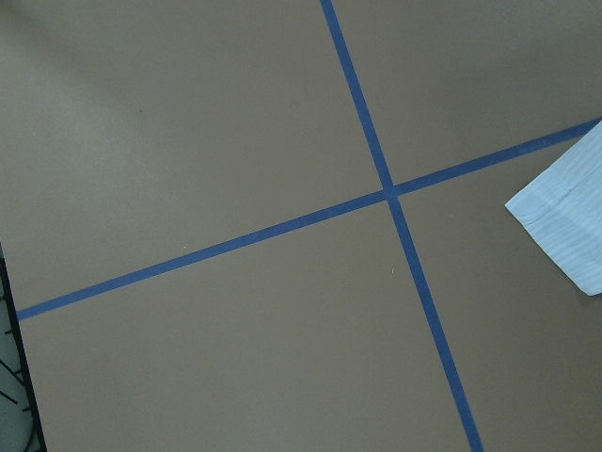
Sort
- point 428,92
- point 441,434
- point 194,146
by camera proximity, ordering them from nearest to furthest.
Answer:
point 441,434, point 428,92, point 194,146

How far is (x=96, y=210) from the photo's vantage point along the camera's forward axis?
44.5 cm

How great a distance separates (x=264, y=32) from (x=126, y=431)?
410 mm

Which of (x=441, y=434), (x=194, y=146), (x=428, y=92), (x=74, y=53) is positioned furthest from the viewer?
(x=74, y=53)

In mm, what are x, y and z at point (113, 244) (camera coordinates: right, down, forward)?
(-188, 16, 438)

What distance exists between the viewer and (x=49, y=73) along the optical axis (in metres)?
0.469

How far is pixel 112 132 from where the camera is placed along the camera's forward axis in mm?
450

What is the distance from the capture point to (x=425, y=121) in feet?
1.306

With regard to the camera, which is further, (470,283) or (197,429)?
(197,429)

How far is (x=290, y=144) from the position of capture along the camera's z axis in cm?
41.7

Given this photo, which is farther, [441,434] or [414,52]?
[414,52]

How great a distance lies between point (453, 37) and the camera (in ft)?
1.314

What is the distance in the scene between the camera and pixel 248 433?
0.399 metres

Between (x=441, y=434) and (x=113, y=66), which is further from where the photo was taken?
(x=113, y=66)

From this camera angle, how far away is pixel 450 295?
381 millimetres

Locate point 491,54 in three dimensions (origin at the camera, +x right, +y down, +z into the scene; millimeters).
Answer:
(171, -157, 394)

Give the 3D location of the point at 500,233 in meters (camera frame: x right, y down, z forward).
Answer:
(0.172, 0.004, 0.378)

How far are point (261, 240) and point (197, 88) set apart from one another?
0.167 metres

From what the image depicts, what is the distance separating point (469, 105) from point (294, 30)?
181 mm

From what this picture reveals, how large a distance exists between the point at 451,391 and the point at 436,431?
0.037 metres

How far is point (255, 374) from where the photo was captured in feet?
1.321

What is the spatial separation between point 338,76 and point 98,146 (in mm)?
254

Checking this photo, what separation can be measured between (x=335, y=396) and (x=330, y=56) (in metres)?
0.315
